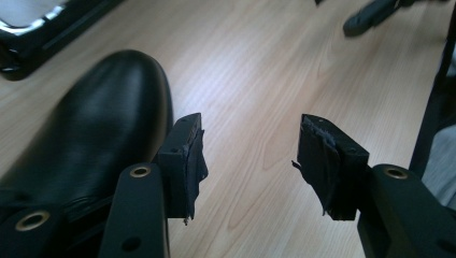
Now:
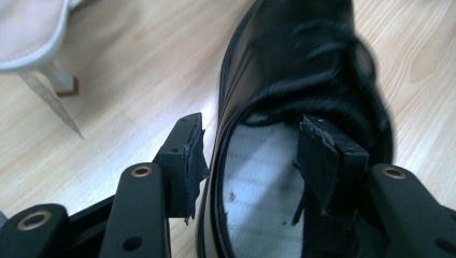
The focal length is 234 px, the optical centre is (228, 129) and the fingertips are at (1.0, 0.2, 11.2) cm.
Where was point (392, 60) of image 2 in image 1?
[242, 146]
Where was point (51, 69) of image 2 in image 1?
out of view
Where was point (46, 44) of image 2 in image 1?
out of view
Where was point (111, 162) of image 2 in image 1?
out of view
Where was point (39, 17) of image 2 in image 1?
out of view
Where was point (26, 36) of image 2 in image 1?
out of view
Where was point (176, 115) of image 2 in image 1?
out of view
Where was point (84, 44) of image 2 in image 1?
out of view
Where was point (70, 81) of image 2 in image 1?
out of view
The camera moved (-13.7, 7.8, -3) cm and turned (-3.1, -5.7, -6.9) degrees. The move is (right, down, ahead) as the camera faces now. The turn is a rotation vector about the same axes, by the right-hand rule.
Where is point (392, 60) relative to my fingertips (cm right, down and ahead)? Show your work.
Match in image 1: (242, 146)
Lens distortion: small
With the camera's turn undone = (242, 146) rotated by (3.1, 5.7, 6.9) degrees = (264, 136)
Shift in x = 264 - 392 = -128 px
Pixels from centre = 264 - 228 = 36 px
Depth = (focal length * move right - pixels from centre * move ahead) / shift = (234 * (-13.7) - 36 * (-3)) / (-128) = (-3205.8 - (-108)) / (-128) = -3097.8 / (-128) = 24.2 cm
Right of the camera ≈ 17.1 cm
Down from the camera ≈ -7.2 cm
From the fingertips = (right, down, depth) - fingertips = (17.1, -7.2, 24.2) - (1.0, 0.2, 11.2) = (16.1, -7.4, 13.0) cm
Would closing now pinch that exact spot? no
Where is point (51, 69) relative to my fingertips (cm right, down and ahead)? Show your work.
Match in image 1: out of view, so can't triangulate
Depth by eye ≈ 16.6 cm
Right of the camera ≈ -12.7 cm
Down from the camera ≈ -4.3 cm
From the fingertips = (right, down, depth) - fingertips = (-12.7, -4.3, 16.6) - (1.0, 0.2, 11.2) = (-13.7, -4.5, 5.4) cm
Would closing now pinch that exact spot? no
